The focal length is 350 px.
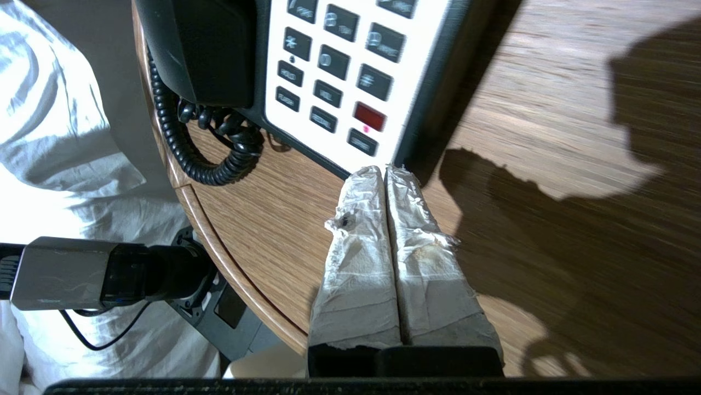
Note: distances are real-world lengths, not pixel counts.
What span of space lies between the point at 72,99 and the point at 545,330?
602 millimetres

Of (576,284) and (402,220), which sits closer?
(402,220)

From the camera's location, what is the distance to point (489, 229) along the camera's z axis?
0.165 meters

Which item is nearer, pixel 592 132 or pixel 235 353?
pixel 592 132

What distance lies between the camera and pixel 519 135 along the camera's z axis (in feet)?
0.473

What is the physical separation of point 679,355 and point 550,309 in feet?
0.151

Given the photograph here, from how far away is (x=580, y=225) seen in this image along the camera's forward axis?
0.142 m

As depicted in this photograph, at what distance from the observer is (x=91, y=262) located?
1.395 feet

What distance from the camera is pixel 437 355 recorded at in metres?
0.065

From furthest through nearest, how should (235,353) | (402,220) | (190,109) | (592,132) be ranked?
(235,353)
(190,109)
(592,132)
(402,220)

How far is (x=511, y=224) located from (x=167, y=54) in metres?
0.167

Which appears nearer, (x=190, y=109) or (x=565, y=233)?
(x=565, y=233)

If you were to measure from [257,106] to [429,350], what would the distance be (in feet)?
0.479

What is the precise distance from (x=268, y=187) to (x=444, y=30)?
0.489 feet

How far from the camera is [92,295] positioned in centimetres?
42.6

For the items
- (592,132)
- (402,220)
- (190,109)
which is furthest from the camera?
(190,109)

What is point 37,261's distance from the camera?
39.3 cm

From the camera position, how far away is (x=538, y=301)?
162 millimetres

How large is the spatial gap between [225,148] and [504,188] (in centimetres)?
18.2

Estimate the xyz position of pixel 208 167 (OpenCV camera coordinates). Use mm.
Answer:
(-101, -26, 250)

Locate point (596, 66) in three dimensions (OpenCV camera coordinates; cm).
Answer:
(8.8, -4.8, 12.2)

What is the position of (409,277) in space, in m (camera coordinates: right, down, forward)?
(0.014, 0.017, 0.081)

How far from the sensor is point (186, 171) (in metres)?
0.261
